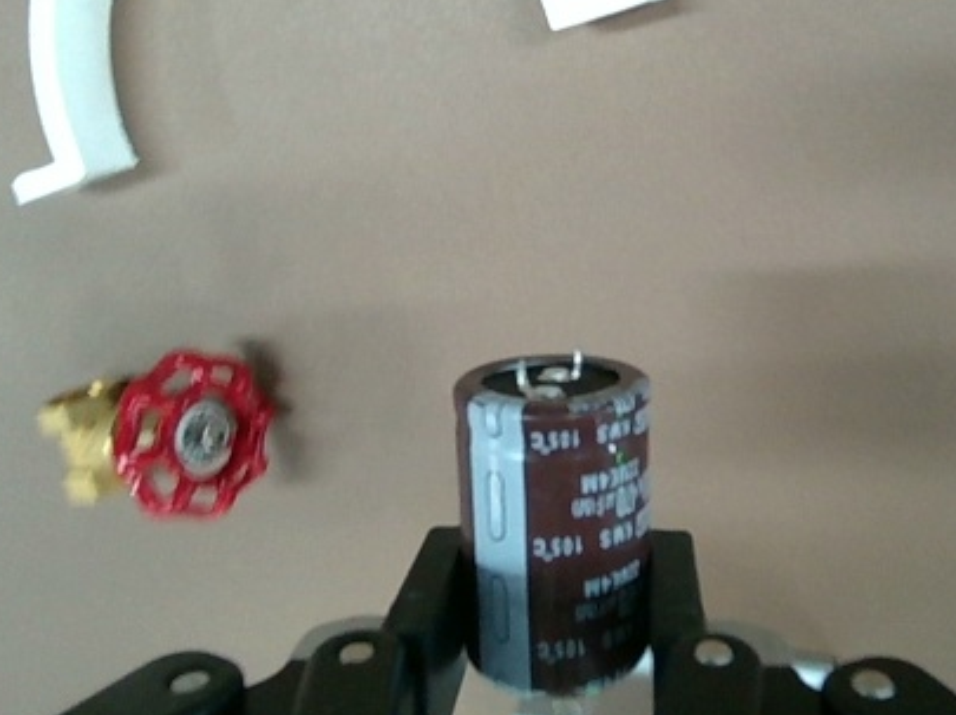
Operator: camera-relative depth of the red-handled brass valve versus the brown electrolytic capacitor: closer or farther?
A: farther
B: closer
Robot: A
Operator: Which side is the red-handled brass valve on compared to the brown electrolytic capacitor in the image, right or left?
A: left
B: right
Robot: A
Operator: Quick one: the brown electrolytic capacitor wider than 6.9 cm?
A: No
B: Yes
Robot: A
